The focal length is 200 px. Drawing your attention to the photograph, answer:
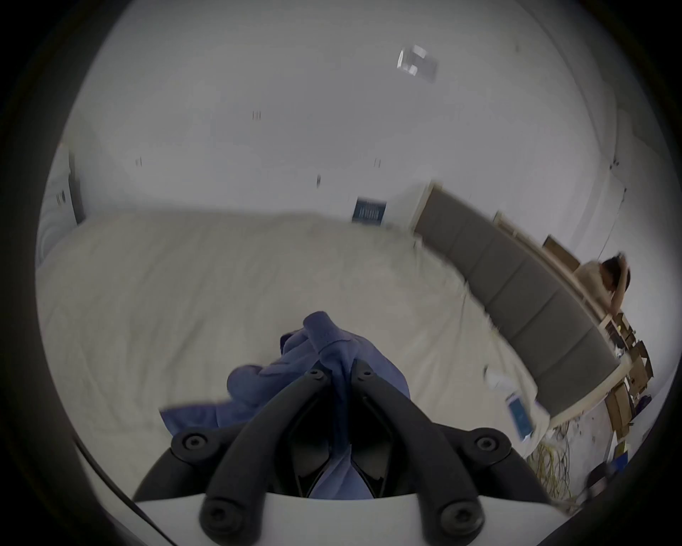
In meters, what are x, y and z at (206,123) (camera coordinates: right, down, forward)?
(-0.602, -0.672, 0.597)

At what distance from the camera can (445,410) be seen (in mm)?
367

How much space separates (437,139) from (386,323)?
102.4 centimetres

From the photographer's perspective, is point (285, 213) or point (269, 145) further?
point (285, 213)

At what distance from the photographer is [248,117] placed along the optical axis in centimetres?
64.6

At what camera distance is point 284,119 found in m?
0.694

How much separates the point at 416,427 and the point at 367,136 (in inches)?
41.62

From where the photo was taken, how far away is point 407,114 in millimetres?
767

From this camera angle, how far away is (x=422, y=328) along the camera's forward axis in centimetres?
55.0

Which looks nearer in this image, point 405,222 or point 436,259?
point 436,259

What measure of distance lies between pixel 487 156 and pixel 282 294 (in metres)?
1.481

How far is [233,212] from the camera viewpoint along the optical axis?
2.851 feet

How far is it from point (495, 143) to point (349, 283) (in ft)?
4.561

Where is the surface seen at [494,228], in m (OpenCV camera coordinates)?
(0.598, -0.178, 0.629)

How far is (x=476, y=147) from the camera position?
921mm

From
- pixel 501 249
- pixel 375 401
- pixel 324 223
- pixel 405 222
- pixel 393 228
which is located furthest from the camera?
pixel 405 222

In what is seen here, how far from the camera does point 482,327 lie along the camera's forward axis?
580mm

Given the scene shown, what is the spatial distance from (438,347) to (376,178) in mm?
860

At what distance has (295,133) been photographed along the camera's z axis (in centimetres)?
75.0

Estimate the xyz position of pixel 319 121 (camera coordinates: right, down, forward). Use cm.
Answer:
(-10.1, -68.5, 73.5)

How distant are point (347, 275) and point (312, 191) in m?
0.535

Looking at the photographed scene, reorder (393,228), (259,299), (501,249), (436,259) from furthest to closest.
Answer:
1. (393,228)
2. (436,259)
3. (501,249)
4. (259,299)

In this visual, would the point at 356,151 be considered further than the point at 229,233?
Yes
